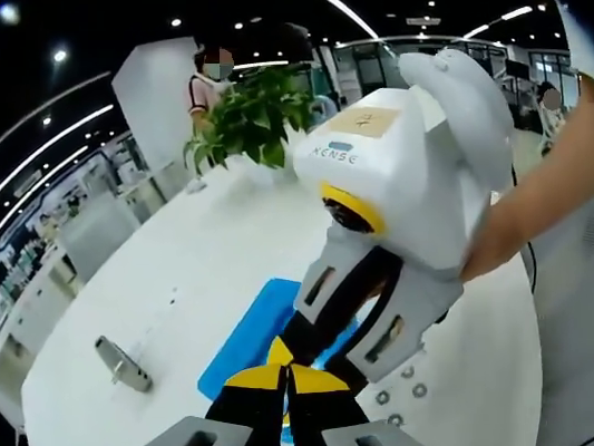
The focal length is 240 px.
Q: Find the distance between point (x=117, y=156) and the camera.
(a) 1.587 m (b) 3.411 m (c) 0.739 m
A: b
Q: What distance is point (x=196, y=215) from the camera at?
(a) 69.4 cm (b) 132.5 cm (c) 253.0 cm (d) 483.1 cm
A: a
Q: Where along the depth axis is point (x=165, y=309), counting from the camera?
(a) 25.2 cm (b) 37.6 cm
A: b
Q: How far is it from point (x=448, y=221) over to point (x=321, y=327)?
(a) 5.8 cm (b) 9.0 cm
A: b
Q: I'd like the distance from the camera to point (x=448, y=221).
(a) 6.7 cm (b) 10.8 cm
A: a
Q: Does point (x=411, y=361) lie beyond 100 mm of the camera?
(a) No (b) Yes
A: b
